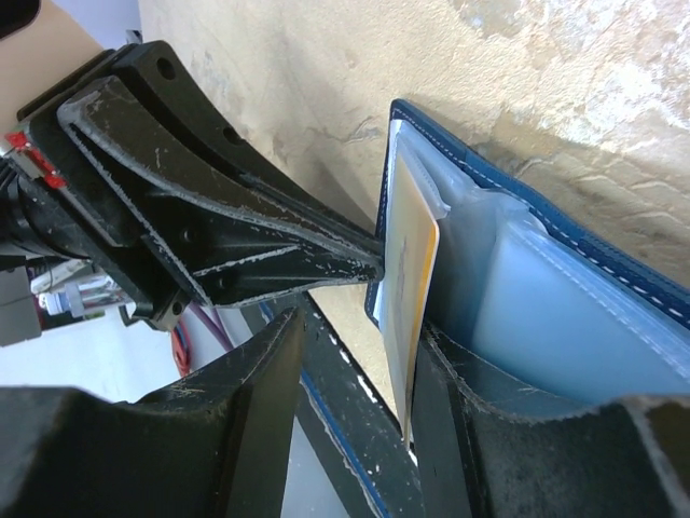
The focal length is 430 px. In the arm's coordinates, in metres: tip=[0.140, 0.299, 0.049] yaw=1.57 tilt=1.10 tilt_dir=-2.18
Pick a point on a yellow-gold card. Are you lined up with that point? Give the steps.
Yellow-gold card: pixel (411, 223)
Where the gripper would land if it went straight down: (389, 305)
Gap right in the picture ≈ 0.025 m
Gap up in the picture ≈ 0.038 m
Picture right, in the arm's axes = (cos(yaw), sin(yaw)) = (cos(1.57), sin(1.57)) = (0.001, 1.000)
Picture up, in the arm's axes = (-sin(yaw), cos(yaw)) = (-1.000, 0.001)
Move = gap right · picture right + gap up · picture up = 0.025 · (0.001, 1.000) + 0.038 · (-1.000, 0.001) = (-0.038, 0.025) m
Goal = tip + move = (0.140, 0.299) + (-0.038, 0.025) = (0.102, 0.324) m
Distance to move = √((-0.038)² + 0.025²) = 0.045 m
Lined up (within 0.02 m)? 0.045 ≥ 0.02, so no
